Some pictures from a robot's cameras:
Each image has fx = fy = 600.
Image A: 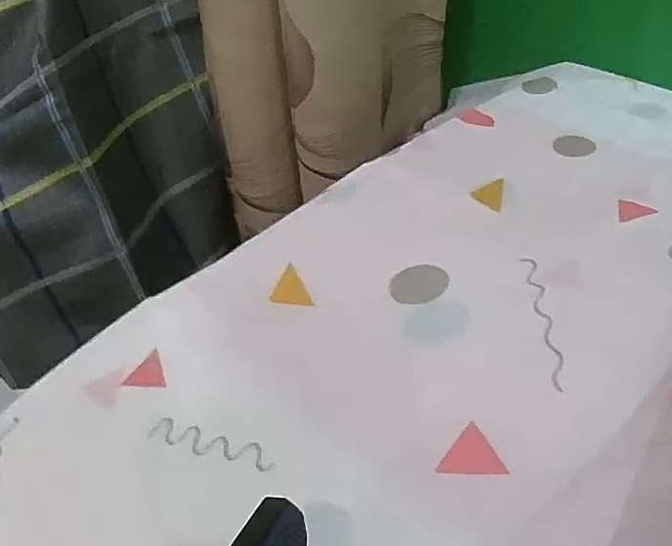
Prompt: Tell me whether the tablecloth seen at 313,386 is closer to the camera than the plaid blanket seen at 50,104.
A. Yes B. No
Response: A

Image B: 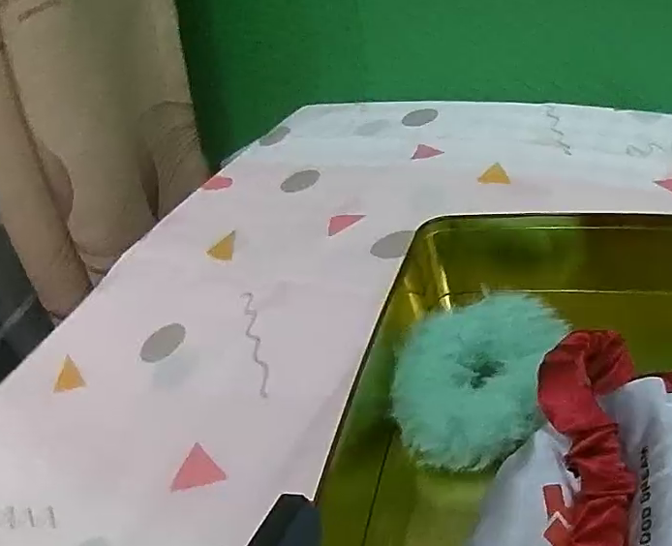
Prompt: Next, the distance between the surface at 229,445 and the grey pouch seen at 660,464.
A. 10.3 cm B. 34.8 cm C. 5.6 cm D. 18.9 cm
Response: D

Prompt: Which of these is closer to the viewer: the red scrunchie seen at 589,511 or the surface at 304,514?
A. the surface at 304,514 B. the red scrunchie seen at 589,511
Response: A

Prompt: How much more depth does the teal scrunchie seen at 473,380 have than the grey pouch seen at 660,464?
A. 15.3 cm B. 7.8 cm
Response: B

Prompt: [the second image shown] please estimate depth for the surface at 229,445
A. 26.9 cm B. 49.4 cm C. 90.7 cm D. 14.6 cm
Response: A

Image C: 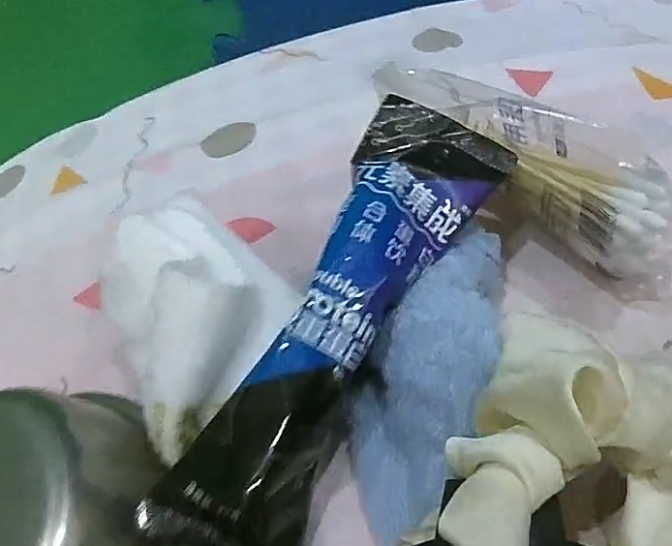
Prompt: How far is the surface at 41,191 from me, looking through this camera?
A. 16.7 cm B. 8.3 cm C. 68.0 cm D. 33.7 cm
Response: D

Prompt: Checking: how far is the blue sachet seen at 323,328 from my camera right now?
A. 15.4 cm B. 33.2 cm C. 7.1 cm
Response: A

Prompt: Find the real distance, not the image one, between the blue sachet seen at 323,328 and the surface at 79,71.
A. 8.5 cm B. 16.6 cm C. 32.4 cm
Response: C

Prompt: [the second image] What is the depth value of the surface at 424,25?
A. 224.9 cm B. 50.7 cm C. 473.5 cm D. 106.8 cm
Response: B

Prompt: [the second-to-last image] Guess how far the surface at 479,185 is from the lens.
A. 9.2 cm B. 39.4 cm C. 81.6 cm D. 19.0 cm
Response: B

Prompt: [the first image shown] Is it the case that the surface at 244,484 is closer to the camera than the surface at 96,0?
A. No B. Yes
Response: B

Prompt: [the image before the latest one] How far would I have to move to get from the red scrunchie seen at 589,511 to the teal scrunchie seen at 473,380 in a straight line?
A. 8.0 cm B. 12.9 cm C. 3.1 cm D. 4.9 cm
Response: A

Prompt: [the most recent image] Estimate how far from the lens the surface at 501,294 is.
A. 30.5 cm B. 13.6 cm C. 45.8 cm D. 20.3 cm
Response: D

